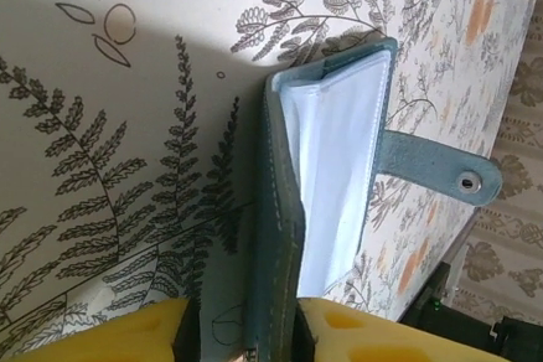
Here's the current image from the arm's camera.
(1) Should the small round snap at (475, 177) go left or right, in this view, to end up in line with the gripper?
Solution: Left
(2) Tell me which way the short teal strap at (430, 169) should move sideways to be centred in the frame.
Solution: Left
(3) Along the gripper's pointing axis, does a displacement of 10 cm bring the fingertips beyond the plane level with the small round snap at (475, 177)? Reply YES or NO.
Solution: YES
